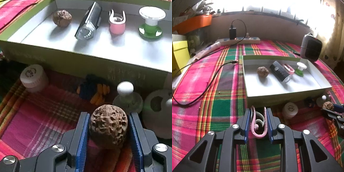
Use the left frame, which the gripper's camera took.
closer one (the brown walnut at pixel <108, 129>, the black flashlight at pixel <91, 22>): the brown walnut
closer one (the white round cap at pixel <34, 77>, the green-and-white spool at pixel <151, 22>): the white round cap
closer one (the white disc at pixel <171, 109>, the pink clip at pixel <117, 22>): the white disc
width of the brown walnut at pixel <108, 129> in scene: 1.0 inches
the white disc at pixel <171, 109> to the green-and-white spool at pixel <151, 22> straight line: 4.8 inches
